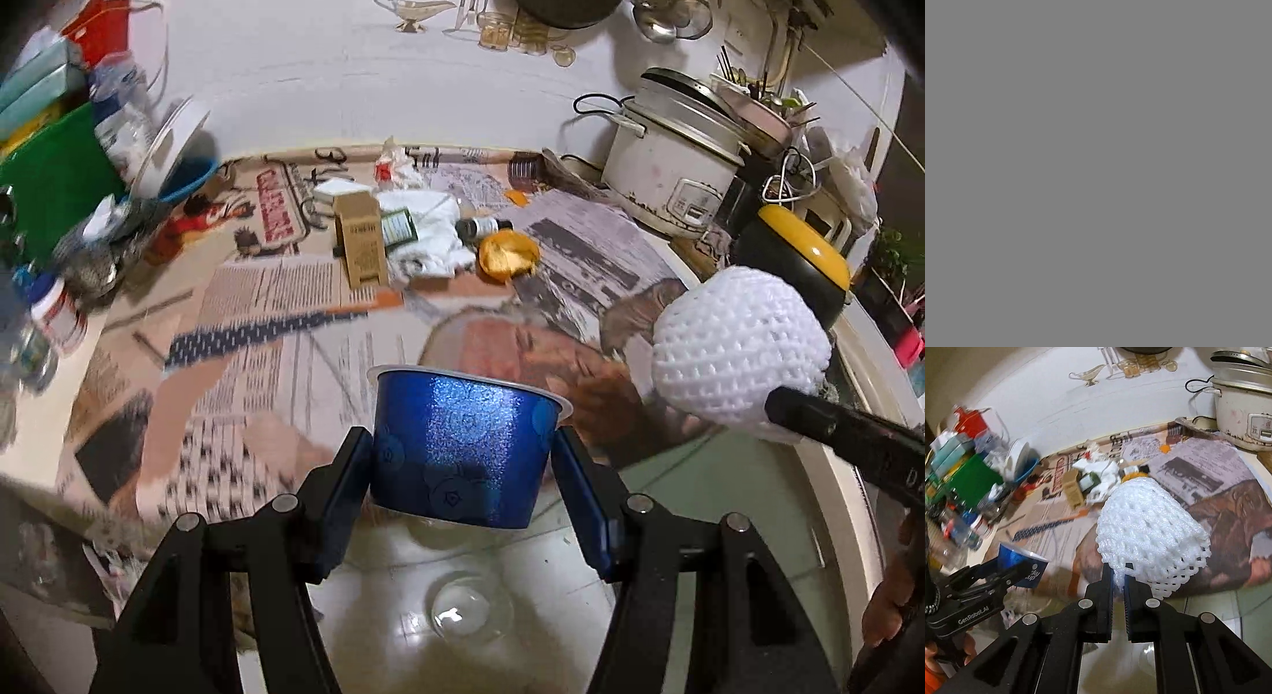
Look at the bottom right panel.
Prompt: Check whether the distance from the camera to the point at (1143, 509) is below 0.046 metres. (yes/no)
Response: No.

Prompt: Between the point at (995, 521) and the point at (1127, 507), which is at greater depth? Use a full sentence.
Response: Checking the point at (995, 521) against the point at (1127, 507), the farther from the camera turns out to be the point at (995, 521).

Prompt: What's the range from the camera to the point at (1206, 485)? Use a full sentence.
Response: The camera is separated from the point at (1206, 485) by 0.326 metres.

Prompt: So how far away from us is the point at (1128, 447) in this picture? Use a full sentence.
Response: The estimated depth of the point at (1128, 447) from the camera is 0.568 metres.

